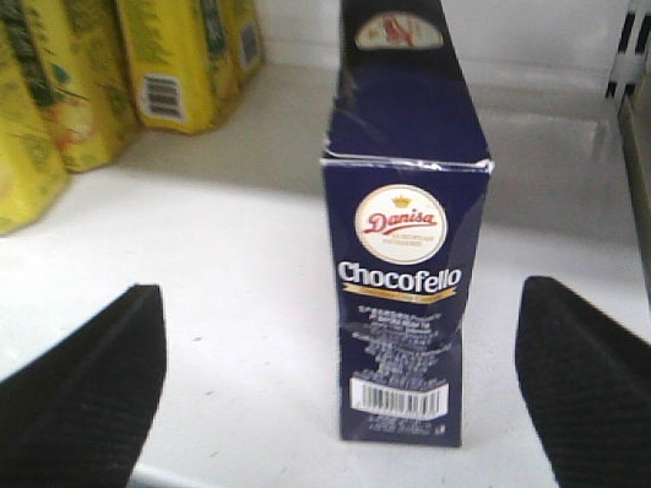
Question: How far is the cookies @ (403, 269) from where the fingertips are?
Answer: Around 5.0 centimetres to the cookies @ (403, 269).

